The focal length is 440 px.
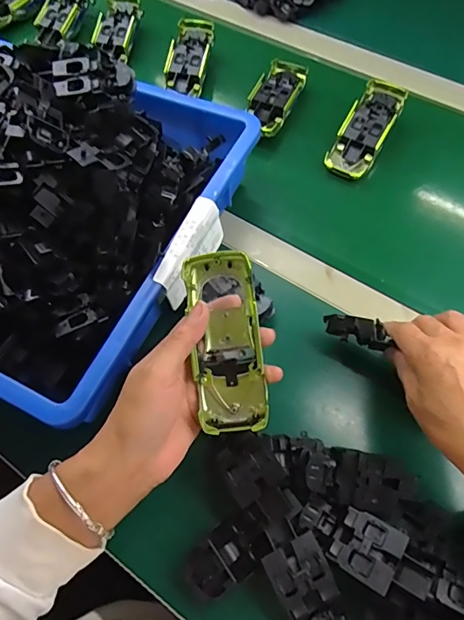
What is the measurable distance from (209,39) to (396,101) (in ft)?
0.909

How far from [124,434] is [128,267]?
0.167m

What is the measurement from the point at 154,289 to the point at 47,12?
56.9cm

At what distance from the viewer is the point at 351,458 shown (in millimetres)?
359

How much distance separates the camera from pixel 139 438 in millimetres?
286

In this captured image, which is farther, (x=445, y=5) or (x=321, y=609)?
(x=445, y=5)

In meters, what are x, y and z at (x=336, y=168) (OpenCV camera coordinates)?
(0.126, -0.171, 0.538)

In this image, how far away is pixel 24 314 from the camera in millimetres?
406

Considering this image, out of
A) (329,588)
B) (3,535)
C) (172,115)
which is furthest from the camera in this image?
(172,115)

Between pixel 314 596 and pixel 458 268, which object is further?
pixel 458 268

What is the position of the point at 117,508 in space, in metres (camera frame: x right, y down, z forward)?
(-0.077, 0.134, 0.300)

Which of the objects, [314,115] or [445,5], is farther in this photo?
[445,5]

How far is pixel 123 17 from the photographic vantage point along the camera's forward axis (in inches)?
26.18

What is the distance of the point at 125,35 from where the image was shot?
65.2cm

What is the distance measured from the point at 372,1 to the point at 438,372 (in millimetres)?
686

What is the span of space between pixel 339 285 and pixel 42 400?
0.304m

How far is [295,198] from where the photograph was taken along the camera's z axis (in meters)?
0.548

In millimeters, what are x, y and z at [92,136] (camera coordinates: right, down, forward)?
(-136, -169, 433)

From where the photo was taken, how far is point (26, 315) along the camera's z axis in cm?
40.5

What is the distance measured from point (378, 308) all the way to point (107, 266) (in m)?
0.275

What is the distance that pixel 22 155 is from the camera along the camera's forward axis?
405 mm

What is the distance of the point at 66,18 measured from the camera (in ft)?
2.234

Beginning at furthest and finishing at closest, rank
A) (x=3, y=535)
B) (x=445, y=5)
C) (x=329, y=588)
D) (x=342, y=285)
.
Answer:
(x=445, y=5) → (x=342, y=285) → (x=329, y=588) → (x=3, y=535)
